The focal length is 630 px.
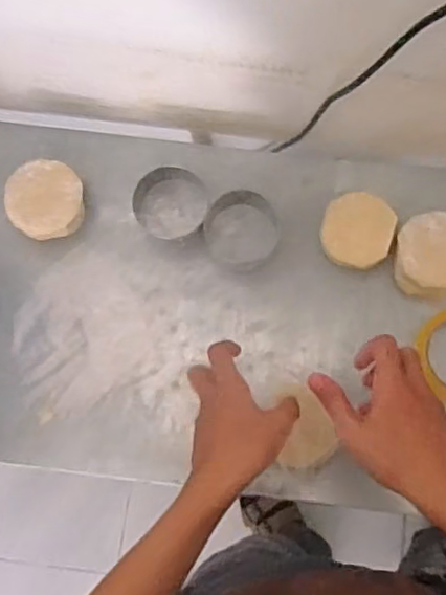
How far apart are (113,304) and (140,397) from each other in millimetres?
110

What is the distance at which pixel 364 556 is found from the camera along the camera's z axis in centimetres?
126.0

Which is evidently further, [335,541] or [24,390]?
[335,541]

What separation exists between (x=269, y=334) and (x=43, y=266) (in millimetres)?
272

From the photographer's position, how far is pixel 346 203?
26.93 inches

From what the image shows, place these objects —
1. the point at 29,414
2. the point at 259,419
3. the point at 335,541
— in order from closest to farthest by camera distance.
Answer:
the point at 259,419, the point at 29,414, the point at 335,541

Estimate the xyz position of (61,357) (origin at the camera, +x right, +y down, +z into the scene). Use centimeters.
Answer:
(-17.9, 6.5, 71.6)

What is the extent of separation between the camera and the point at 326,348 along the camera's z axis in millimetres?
702

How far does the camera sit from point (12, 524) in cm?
145.1

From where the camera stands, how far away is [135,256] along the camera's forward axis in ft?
2.40

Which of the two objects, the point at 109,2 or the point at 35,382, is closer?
the point at 109,2

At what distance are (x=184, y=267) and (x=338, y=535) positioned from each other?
80.7 centimetres

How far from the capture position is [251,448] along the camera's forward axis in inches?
20.29

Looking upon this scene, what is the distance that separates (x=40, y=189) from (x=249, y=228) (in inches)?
9.42

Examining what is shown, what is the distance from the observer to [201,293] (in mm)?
717

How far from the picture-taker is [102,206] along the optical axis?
28.97 inches

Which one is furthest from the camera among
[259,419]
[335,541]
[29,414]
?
[335,541]

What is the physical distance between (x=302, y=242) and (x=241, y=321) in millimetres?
115

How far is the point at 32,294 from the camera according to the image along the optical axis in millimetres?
732

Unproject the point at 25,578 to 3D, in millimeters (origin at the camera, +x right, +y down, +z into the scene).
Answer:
(-433, 615, 1455)

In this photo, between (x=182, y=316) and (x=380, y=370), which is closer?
(x=380, y=370)

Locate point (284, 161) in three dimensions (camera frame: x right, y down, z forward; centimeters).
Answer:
(7.4, -16.5, 75.3)

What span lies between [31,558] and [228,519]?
46.5 cm
